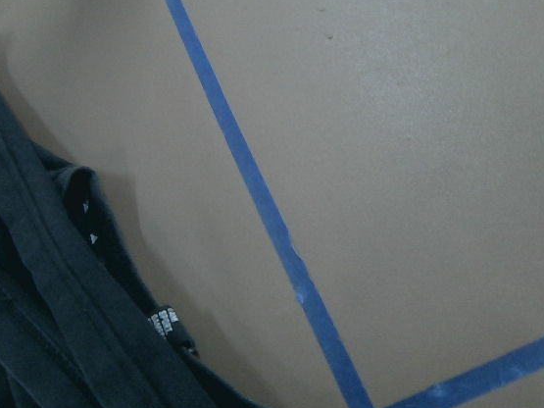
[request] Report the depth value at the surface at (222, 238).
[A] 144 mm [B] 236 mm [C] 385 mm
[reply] B
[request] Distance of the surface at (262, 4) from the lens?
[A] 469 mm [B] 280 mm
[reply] B
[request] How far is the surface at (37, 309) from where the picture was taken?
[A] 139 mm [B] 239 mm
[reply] B
